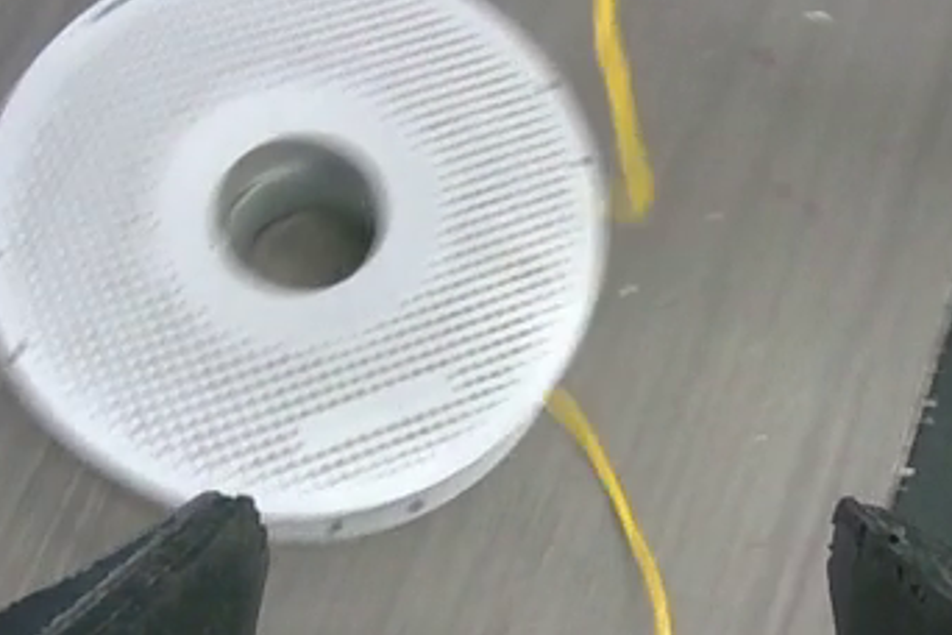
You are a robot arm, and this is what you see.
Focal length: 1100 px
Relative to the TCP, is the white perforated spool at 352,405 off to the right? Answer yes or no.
No
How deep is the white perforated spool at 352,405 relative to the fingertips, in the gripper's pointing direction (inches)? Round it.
Approx. 5 inches
